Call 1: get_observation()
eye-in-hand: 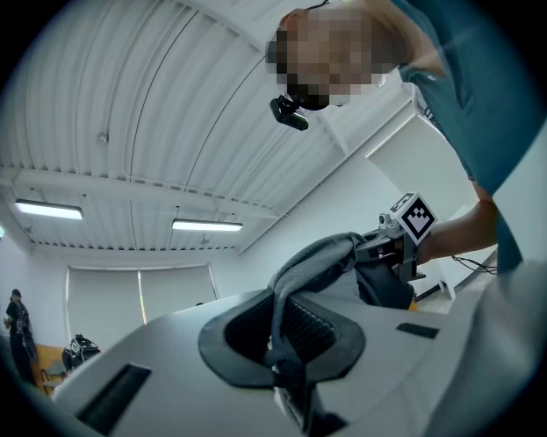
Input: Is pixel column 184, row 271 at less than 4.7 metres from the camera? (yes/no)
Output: yes
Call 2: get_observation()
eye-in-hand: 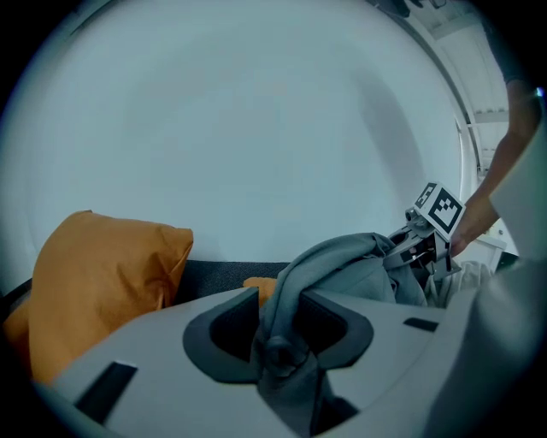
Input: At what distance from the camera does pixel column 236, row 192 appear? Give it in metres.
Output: about 0.27 metres
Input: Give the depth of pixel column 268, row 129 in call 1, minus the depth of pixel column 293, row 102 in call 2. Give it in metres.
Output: 1.06 metres
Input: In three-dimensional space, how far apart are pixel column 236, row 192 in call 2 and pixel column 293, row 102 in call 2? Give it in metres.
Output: about 0.29 metres
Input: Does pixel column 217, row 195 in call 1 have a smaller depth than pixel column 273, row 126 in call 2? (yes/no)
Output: no
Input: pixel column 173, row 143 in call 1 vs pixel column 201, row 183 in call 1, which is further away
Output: pixel column 201, row 183 in call 1
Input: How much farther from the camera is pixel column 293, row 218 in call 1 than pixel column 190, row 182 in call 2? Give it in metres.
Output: 2.49 metres
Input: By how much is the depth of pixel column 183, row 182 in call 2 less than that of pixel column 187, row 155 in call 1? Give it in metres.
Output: 0.93 metres
